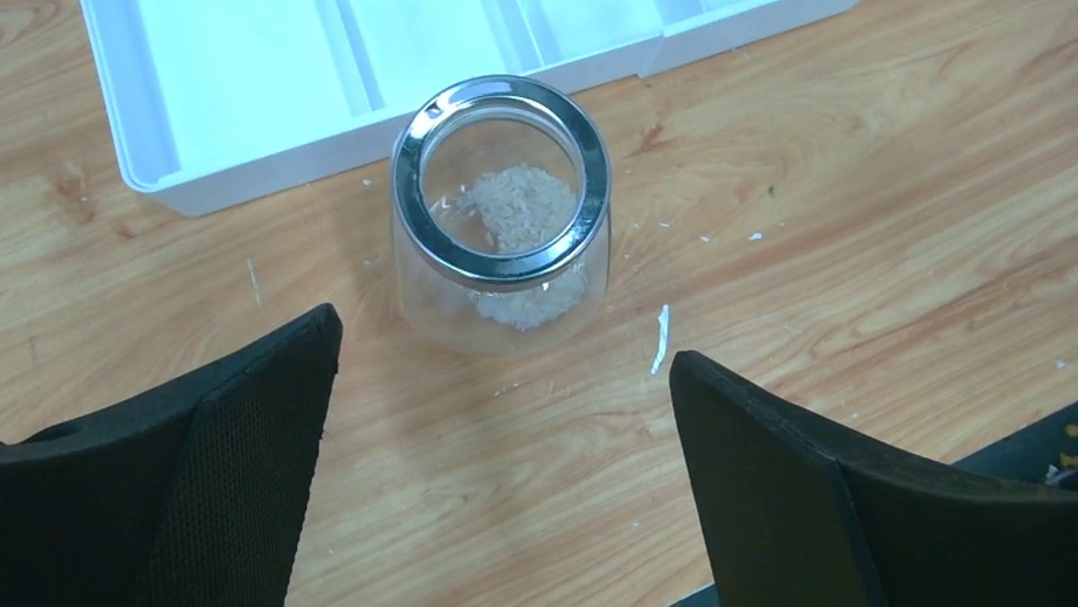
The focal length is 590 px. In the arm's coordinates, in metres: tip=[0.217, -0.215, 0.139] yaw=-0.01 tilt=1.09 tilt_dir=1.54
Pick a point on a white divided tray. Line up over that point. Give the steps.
White divided tray: pixel (273, 58)
Spot straight below the gripper: (494, 382)
Error right in the image ≈ -0.116 m
Error up in the image ≈ 0.157 m
Image right, in the arm's axes = (cos(yaw), sin(yaw)) = (cos(-0.01), sin(-0.01)) = (1.000, -0.010)
Image up, in the arm's axes = (-sin(yaw), cos(yaw)) = (0.010, 1.000)
Move = error right × image right + error up × image up = -0.116 × (1.000, -0.010) + 0.157 × (0.010, 1.000) = (-0.114, 0.158) m
Target = tip + move = (0.217, -0.215) + (-0.114, 0.158) = (0.103, -0.057) m
Length of the move = √((-0.114)² + 0.158²) = 0.195 m
Lined up to begin with (within 0.02 m)? 0.195 ≥ 0.02, so no
